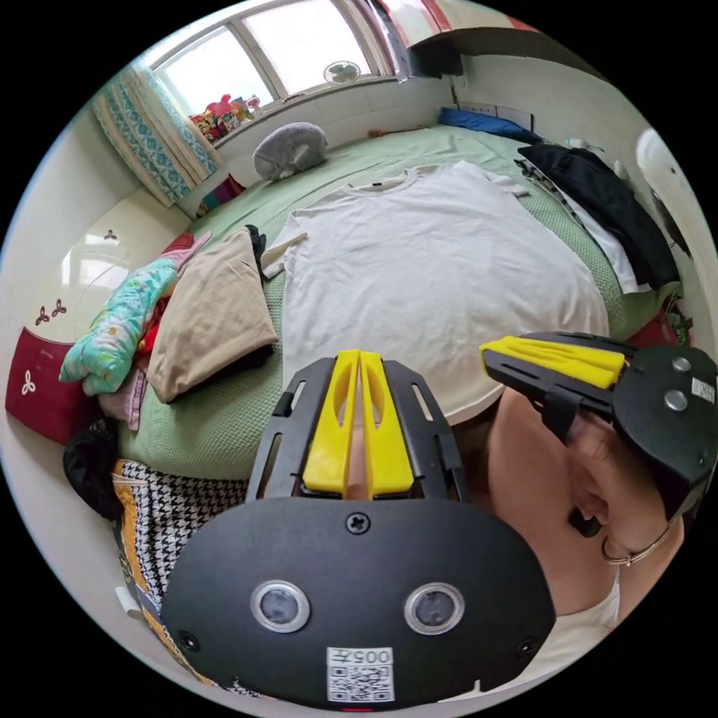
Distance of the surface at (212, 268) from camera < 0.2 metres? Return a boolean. False
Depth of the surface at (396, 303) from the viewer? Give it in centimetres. About 27.7 centimetres
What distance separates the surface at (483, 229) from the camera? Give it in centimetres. About 27.7 centimetres
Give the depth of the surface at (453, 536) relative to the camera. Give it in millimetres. About 42 millimetres
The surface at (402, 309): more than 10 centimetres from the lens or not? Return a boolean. True
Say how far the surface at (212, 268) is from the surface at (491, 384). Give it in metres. About 0.532 metres
